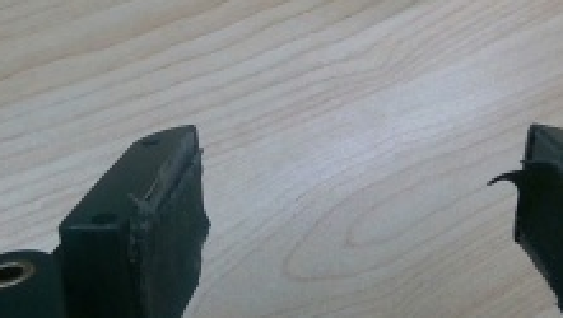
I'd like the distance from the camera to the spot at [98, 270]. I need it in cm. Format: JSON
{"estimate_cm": 7.6}
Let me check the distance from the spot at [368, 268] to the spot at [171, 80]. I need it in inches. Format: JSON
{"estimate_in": 3.9}
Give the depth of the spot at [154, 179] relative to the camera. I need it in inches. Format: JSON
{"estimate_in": 3.5}
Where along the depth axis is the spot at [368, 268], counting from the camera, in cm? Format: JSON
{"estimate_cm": 16.5}
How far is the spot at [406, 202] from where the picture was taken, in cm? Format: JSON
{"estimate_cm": 17.6}
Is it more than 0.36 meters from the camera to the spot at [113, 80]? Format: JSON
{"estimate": false}
